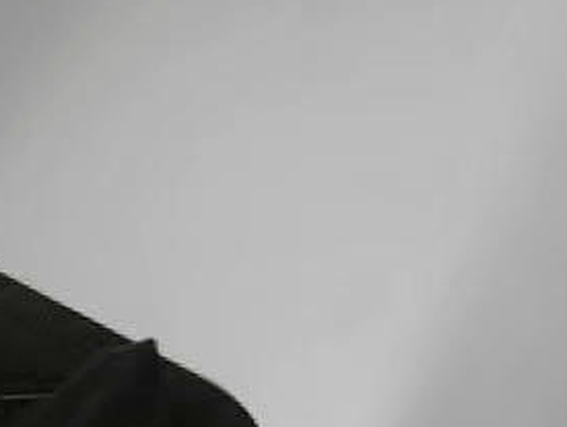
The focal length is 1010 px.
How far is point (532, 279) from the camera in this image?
0.35 meters

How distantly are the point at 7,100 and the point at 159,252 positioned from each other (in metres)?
0.09

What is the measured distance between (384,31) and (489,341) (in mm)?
121

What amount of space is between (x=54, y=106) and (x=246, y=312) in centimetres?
10.9

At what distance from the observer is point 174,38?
1.293 ft

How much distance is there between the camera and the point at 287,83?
381 millimetres

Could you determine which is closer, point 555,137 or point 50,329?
point 555,137

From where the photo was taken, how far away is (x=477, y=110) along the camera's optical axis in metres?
0.36

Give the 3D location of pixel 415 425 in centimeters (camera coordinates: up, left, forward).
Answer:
(-7.4, -4.5, 34.8)

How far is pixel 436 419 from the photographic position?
347mm

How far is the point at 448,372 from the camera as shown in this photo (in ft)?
1.15

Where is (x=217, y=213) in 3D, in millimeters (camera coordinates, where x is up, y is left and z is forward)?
(0, 24, 378)

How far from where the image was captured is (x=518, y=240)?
0.35 meters

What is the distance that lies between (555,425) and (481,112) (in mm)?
115

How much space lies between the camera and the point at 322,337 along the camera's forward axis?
0.36 m

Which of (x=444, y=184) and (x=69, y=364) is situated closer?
(x=444, y=184)

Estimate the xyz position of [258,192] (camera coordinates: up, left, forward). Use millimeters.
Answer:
(8, 9, 376)

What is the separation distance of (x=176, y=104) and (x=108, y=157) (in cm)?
3.2

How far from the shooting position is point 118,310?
14.92 inches

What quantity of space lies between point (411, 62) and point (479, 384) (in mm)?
120

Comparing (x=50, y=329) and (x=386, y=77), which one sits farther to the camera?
(x=50, y=329)
